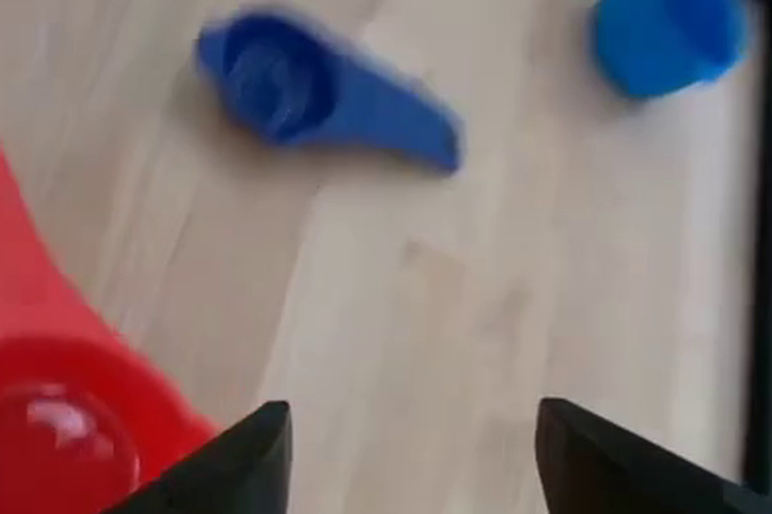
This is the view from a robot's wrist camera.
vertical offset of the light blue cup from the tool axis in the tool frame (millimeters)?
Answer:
87 mm up.
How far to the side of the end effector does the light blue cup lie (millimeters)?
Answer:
159 mm right.
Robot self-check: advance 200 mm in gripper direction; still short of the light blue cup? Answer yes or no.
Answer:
Yes.
